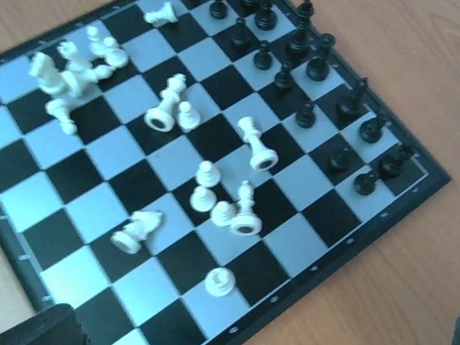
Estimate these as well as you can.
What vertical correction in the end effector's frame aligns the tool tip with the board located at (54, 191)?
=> Move 4.4 centimeters down.
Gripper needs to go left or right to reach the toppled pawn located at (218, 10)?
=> Left!
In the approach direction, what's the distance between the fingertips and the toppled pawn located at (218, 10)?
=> About 27.6 centimeters along the axis.
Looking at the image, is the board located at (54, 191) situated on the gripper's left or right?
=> I'm going with left.
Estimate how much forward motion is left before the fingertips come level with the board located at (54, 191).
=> Roughly 16.1 centimeters.
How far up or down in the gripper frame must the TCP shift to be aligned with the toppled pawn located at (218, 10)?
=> Around 6.6 centimeters up, I think.
